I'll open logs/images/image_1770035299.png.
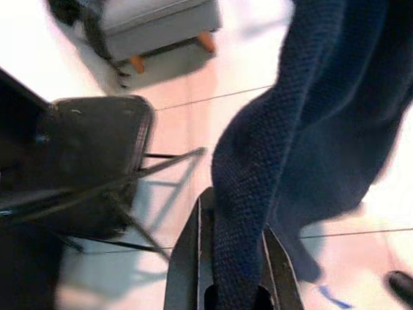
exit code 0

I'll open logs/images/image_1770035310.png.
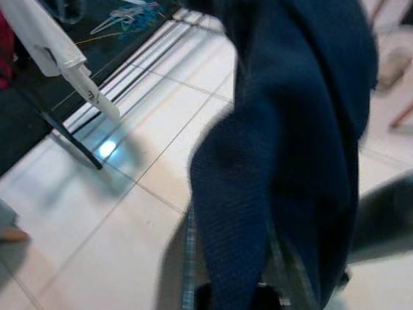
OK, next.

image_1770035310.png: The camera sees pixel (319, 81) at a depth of 3.0 inches.
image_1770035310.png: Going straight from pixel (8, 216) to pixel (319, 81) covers 46.5 inches.
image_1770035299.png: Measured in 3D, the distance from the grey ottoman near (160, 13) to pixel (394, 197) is 35.5 inches.
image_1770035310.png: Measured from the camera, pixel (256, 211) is 2.4 inches away.
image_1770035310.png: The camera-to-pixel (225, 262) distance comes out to 2.4 inches.
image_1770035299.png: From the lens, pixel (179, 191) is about 40.0 inches away.
